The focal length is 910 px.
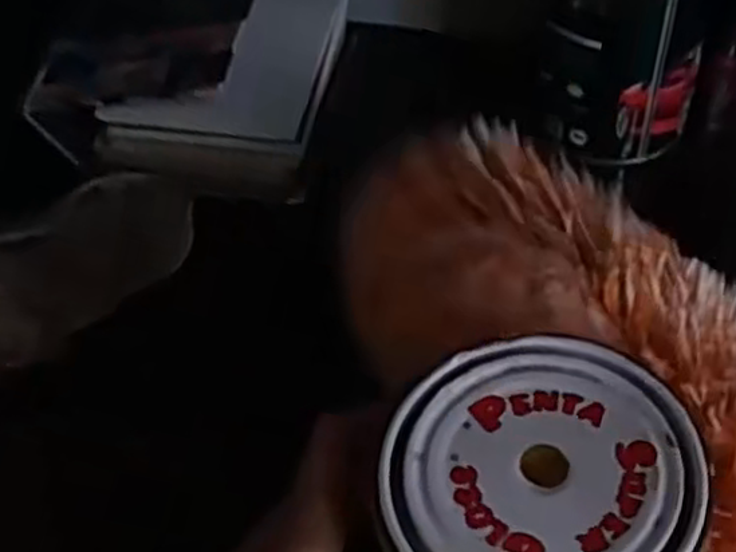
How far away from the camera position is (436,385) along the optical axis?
0.307 m

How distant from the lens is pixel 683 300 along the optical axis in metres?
0.359

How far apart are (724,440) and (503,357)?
0.083 m

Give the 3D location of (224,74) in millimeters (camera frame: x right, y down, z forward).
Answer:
(-67, -100, 496)

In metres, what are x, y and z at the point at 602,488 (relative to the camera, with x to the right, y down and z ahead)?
(0.075, 0.068, 0.277)

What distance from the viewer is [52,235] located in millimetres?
482

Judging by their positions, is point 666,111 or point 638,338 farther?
point 666,111

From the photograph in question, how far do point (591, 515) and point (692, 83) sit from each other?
0.328 meters

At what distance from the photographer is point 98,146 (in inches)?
21.29

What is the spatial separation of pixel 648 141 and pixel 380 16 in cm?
19.8

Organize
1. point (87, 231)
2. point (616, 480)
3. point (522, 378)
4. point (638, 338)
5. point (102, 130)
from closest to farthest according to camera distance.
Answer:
point (616, 480)
point (522, 378)
point (638, 338)
point (87, 231)
point (102, 130)

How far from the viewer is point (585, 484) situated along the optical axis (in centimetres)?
27.9

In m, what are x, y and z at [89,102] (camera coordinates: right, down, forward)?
(-0.138, -0.087, 0.521)

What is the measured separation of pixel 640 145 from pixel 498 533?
327 millimetres

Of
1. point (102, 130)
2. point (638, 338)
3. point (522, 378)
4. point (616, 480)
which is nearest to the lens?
point (616, 480)

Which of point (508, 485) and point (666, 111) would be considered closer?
point (508, 485)

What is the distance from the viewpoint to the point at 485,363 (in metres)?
0.312

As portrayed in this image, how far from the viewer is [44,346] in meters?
0.480

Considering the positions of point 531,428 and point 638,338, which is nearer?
point 531,428

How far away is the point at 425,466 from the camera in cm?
28.8

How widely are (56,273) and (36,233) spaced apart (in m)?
0.022

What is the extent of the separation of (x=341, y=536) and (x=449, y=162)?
181 mm

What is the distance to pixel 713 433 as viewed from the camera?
29.7 centimetres
